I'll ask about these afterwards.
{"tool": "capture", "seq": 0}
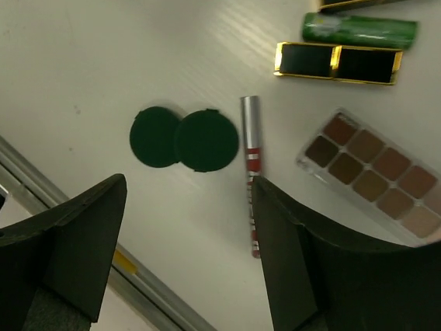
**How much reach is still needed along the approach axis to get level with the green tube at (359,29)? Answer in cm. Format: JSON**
{"estimate_cm": 9.7}

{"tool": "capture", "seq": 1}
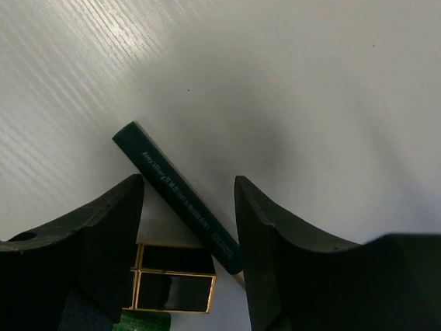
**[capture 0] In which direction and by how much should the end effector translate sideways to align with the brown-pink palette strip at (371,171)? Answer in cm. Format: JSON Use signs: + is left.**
{"left_cm": -12.8}

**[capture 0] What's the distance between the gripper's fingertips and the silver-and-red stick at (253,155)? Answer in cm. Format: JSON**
{"estimate_cm": 9.9}

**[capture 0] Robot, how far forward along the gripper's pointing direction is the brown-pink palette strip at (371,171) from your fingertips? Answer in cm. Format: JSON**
{"estimate_cm": 4.2}

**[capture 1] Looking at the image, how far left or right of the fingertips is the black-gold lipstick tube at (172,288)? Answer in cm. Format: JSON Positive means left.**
{"left_cm": 0.6}

